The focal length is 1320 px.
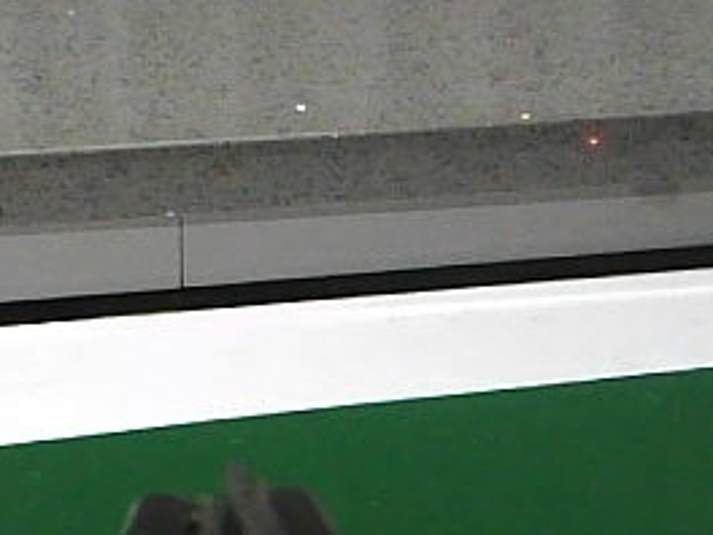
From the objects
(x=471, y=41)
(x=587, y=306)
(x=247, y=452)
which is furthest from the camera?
(x=471, y=41)

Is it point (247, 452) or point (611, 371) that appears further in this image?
point (611, 371)

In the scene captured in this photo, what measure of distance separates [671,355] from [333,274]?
0.170 meters

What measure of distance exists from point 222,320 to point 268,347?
0.111 feet

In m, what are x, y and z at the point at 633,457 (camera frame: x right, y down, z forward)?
(0.096, 0.066, 0.476)

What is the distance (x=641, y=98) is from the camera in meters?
0.681

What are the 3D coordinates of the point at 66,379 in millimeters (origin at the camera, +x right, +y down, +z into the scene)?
(-137, 53, 615)

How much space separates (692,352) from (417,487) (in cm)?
24.8

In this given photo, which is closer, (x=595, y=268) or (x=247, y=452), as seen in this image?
(x=247, y=452)

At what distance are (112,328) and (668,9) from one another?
378mm

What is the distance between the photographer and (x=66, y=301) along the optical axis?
2.179 ft

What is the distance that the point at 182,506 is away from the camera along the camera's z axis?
115mm

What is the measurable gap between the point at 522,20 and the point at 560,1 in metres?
0.041

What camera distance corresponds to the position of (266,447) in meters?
0.471

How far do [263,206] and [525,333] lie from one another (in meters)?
0.144

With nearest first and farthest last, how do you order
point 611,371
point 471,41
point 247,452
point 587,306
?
point 247,452
point 611,371
point 587,306
point 471,41

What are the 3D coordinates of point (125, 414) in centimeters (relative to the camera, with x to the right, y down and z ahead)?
(-10.5, 6.7, 59.6)

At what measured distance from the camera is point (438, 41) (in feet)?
2.426

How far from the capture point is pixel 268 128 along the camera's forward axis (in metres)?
0.636

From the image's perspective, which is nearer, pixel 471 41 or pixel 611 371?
pixel 611 371

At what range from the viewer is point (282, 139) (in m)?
0.631

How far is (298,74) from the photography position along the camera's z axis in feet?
2.285

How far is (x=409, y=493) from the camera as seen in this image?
45.3 centimetres
